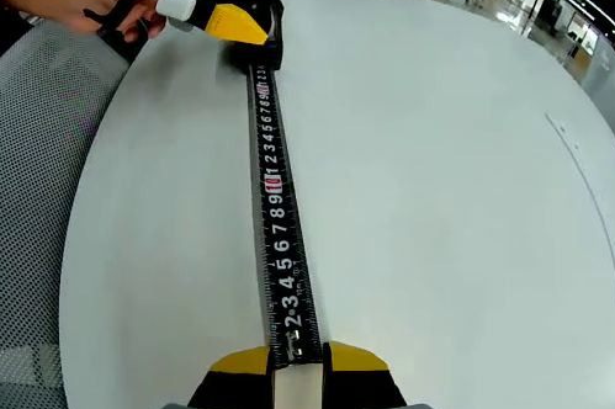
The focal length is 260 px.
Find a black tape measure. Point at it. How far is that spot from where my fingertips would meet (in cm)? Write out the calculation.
Where the fingertips would meet: pixel (306, 334), depth ≈ 12.5 cm
Black tape measure: pixel (293, 336), depth ≈ 10.8 cm
Forward = object depth − fingertip depth = 10.8 − 12.5 = -1.7 cm
Right of the fingertips ≈ -0.6 cm
Down from the fingertips ≈ -0.7 cm
Total distance = √(forward² + right² + down²) = √((-1.7)² + (-0.6)² + (-0.7)²) = 1.9 cm
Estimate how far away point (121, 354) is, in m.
0.117
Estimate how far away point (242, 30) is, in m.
0.172
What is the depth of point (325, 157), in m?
0.173
